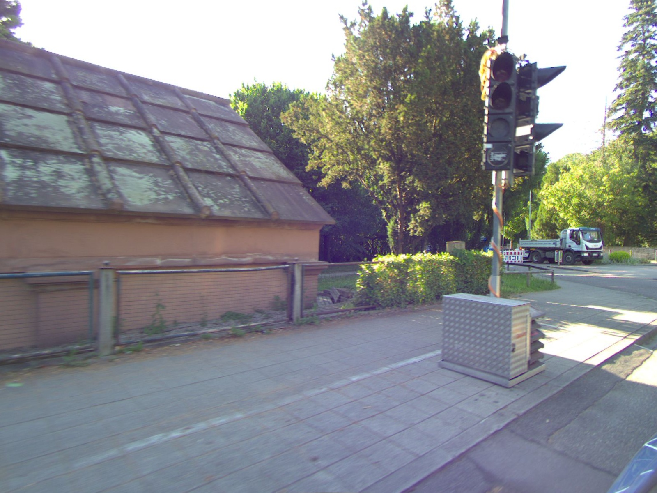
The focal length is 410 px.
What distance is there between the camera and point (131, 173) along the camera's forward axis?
624 centimetres

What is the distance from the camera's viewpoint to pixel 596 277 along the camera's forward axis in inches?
709

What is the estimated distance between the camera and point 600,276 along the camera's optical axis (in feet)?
60.6

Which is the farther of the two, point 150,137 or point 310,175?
point 310,175

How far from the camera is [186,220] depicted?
630 centimetres

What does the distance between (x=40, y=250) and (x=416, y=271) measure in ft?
20.6

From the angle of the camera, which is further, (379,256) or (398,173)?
(398,173)

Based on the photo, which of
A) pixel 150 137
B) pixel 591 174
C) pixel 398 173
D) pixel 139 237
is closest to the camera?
pixel 139 237

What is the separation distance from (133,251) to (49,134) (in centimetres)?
217

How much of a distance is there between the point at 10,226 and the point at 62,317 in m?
1.24

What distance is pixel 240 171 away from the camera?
7909 mm

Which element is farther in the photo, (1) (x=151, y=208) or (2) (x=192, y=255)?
(2) (x=192, y=255)

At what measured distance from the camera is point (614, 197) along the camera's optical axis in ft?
131

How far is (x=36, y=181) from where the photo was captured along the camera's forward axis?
513 cm

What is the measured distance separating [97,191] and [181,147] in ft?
8.23

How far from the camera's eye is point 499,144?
165 inches

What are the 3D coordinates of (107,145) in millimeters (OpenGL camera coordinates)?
(-3561, 1568, -6564)

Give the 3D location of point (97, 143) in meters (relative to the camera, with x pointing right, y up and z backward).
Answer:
(-3.55, 1.52, -6.25)

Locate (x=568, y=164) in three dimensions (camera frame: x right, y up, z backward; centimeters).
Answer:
(3168, 1037, -5346)

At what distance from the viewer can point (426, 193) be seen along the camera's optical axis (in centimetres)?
949

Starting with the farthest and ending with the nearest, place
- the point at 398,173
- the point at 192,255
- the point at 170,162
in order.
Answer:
the point at 398,173
the point at 170,162
the point at 192,255

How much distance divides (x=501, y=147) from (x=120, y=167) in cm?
540

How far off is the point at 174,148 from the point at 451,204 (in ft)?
19.6
